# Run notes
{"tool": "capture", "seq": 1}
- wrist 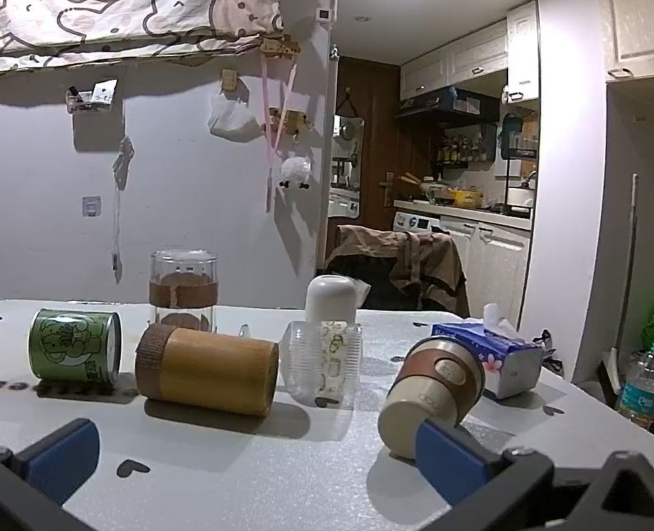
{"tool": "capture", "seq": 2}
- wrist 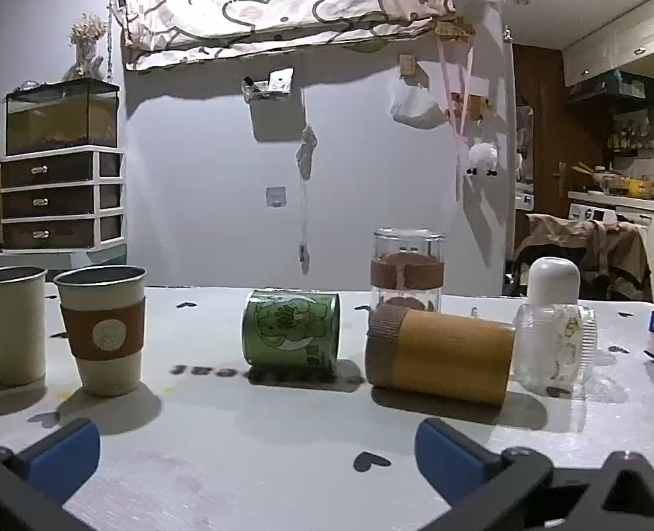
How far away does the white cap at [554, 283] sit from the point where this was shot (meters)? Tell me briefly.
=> That's 0.48 metres.
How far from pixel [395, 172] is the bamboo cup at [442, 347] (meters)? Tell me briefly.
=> Best guess: 0.98 metres.
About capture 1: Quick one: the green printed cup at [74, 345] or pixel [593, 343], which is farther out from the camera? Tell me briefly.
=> pixel [593, 343]
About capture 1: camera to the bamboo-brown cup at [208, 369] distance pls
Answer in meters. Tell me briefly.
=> Somewhere near 0.39 metres.
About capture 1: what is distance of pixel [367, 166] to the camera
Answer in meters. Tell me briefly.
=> 3.55 metres from the camera.
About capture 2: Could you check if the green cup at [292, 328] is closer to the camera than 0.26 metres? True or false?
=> False.
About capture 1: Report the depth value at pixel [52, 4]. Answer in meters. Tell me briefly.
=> 1.07 metres.
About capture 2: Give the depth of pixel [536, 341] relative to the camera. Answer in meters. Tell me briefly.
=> The camera is 0.40 metres from pixel [536, 341].
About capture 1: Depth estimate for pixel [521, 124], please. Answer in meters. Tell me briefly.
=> Looks like 2.59 metres.
